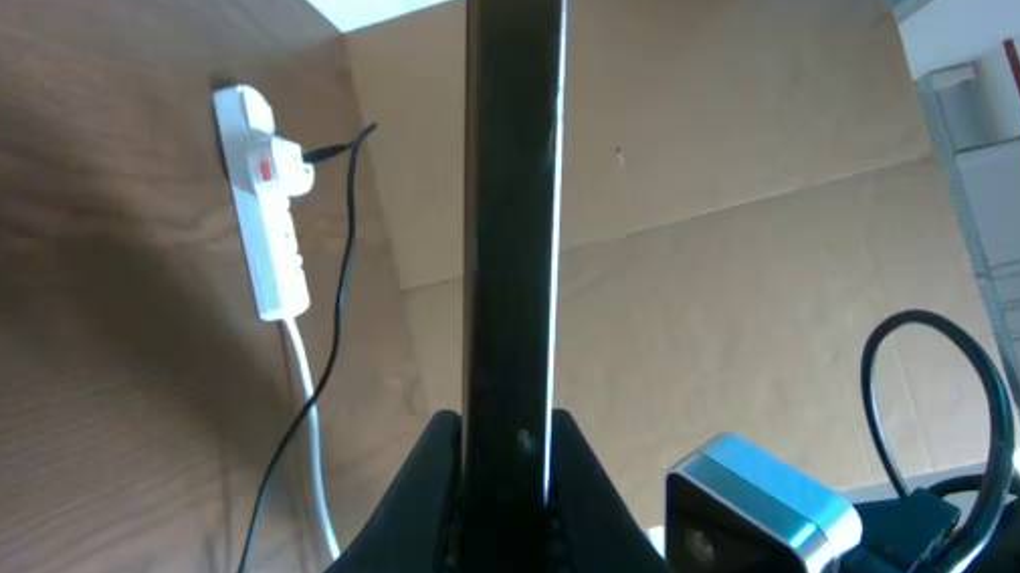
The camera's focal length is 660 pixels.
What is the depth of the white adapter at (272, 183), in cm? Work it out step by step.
Real size ~ 20.2 cm
Opposite edges: (251, 86), (301, 311)
Apparent size = sqrt((301 - 251)**2 + (311 - 86)**2) = 230 px
Depth = focal length * real size / apparent size = 660 * 20.2 / 230 = 58.0 cm
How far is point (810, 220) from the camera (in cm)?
86.9
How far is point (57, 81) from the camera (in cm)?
38.6
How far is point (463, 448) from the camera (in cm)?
7.4
